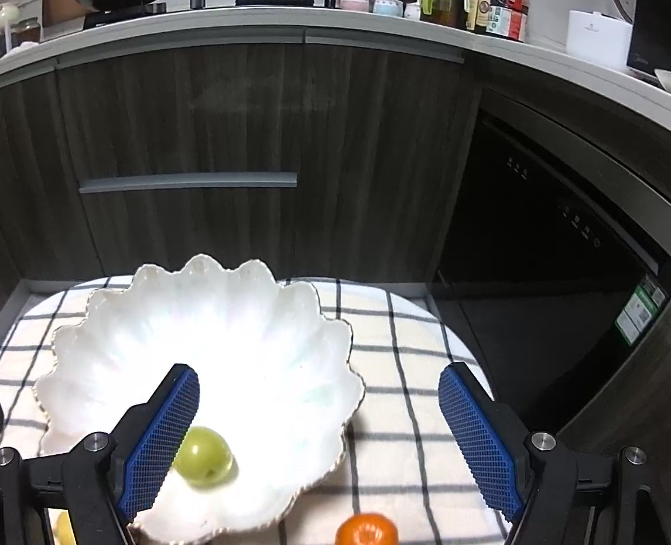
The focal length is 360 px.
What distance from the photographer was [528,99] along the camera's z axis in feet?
1.76

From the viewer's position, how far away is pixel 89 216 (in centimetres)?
81.0

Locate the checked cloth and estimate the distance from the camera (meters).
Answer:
[407,428], 0.313 meters

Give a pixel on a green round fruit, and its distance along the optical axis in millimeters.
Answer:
[203, 455], 229 millimeters

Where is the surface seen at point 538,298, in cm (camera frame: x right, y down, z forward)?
(35.6, 4.5, 56.1)

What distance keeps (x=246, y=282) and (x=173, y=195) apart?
0.57m

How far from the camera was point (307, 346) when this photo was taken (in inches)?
13.32

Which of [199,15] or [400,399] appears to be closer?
[400,399]

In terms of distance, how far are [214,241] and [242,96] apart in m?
0.39

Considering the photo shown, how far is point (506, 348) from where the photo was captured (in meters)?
0.66

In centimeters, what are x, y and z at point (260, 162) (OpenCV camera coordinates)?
(-17.3, -25.5, 79.7)

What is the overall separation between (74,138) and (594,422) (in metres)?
1.19

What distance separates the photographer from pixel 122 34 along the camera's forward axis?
20.91 inches

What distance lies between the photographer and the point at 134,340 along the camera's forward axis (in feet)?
1.09

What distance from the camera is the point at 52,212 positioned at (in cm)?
77.9

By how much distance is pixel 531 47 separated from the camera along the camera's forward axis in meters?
0.45

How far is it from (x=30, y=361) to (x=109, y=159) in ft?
1.99

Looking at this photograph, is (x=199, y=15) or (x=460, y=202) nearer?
(x=199, y=15)

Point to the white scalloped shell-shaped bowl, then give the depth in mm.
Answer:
(126, 334), 328 mm

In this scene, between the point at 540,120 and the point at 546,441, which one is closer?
the point at 546,441
